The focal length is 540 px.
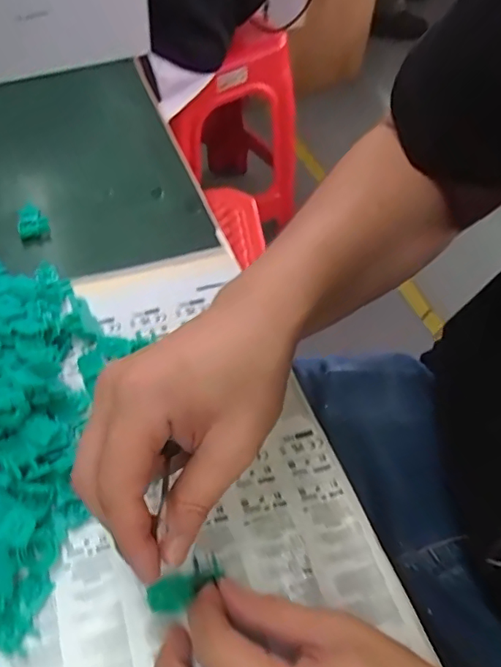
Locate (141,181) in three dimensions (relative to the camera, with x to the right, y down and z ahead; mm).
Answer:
(-106, -137, 514)

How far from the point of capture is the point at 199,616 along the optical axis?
234mm

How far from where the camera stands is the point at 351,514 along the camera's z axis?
31.2 cm

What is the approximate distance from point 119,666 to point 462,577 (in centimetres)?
24.2

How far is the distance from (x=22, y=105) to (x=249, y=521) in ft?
1.82

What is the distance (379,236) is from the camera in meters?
0.34

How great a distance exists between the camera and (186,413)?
219 millimetres

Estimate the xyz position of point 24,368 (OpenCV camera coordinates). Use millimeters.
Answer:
(-141, 23, 315)

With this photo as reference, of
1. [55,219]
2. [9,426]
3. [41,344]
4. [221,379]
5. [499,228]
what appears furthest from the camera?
[55,219]

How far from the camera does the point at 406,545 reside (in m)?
0.39

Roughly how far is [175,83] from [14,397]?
3.243ft

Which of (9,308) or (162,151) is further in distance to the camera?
(162,151)

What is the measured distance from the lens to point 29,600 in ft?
0.84

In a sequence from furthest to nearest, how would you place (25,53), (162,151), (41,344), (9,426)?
(25,53)
(162,151)
(41,344)
(9,426)

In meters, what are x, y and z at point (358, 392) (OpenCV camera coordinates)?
(0.085, 0.054, 0.471)

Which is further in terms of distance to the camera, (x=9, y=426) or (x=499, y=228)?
(x=499, y=228)

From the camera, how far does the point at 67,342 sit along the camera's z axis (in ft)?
1.22

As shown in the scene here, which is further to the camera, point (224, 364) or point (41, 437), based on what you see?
point (41, 437)

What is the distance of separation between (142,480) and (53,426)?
0.397ft

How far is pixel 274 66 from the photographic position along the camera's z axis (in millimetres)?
1273

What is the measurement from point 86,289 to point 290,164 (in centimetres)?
112.6

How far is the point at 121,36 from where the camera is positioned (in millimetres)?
658

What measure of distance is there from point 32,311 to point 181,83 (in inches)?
35.77
